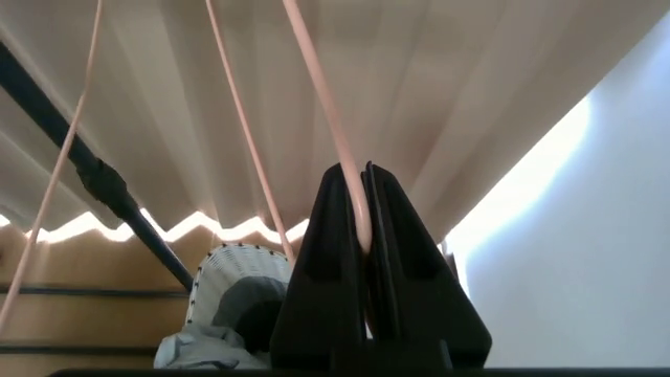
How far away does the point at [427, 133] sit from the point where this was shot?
81.0 cm or so.
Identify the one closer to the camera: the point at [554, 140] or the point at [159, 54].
The point at [159, 54], it seems.
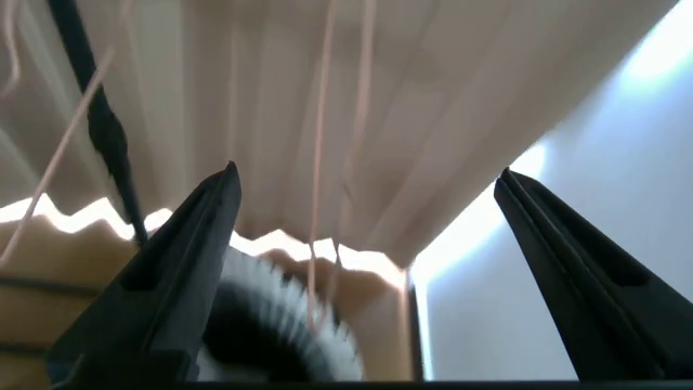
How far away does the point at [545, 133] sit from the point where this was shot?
73.2 cm or so.
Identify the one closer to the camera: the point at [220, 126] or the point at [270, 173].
The point at [220, 126], it seems.
